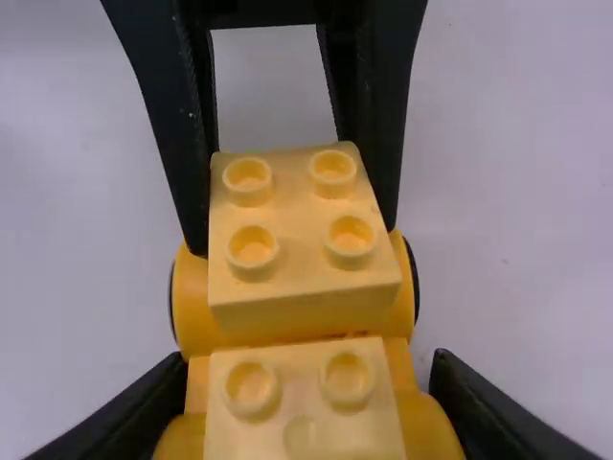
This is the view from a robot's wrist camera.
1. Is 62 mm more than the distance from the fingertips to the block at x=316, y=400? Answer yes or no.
Yes.
